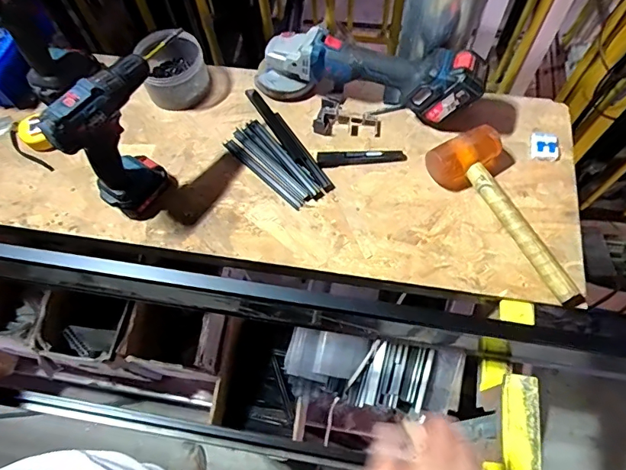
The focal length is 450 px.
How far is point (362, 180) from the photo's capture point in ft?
2.414

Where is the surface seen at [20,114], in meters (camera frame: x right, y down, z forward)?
(-0.539, -0.223, 0.833)

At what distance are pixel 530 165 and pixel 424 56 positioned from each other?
0.821ft

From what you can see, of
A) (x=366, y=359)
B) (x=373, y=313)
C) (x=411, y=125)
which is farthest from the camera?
(x=366, y=359)

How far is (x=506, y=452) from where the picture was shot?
0.573 metres

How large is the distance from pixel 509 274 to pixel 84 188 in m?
0.698

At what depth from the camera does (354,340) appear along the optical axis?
101.8 cm

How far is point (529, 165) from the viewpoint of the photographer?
0.727 meters

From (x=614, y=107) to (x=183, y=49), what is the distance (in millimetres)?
957

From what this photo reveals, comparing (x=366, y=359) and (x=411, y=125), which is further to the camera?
(x=366, y=359)

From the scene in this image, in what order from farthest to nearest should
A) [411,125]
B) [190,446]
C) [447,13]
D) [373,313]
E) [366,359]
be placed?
[190,446] > [366,359] > [411,125] > [447,13] > [373,313]

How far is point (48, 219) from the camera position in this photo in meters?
0.739

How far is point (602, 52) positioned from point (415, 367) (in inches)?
30.53

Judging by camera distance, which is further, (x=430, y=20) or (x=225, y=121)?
(x=225, y=121)

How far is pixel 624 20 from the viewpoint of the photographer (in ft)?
2.835

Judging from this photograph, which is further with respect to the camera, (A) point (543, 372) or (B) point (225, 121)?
(A) point (543, 372)

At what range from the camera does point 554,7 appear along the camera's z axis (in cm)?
96.0

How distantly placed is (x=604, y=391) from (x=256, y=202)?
1.365 meters

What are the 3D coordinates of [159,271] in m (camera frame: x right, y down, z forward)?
(-0.220, 0.052, 0.649)

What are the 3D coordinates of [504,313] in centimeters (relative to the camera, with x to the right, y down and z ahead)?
(27.1, 11.1, 63.9)

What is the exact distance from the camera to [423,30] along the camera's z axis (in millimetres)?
728

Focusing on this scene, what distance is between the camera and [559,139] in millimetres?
740

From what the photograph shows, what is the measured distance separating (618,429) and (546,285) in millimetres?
1136
